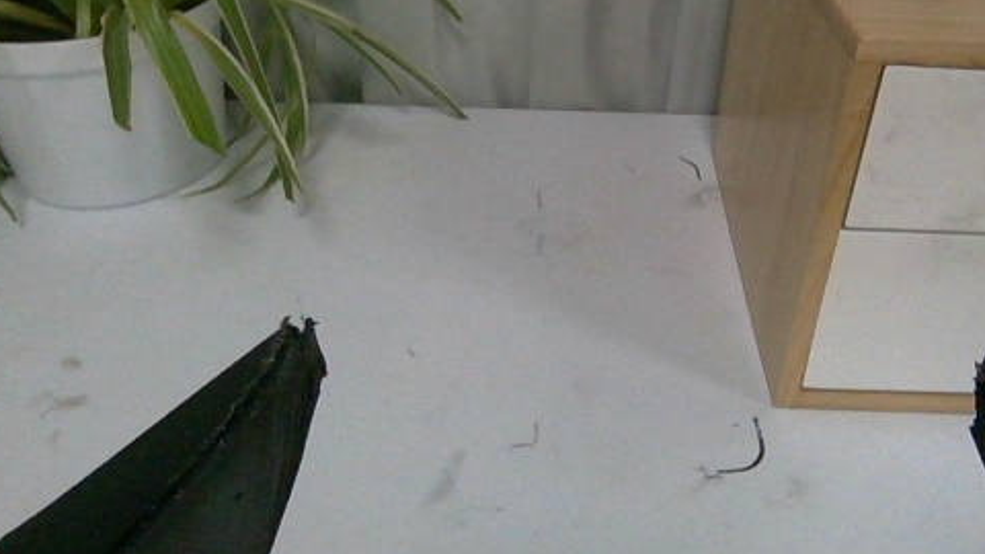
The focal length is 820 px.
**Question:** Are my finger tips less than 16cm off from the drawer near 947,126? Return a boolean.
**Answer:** false

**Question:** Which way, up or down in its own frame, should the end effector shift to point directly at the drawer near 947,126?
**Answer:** down

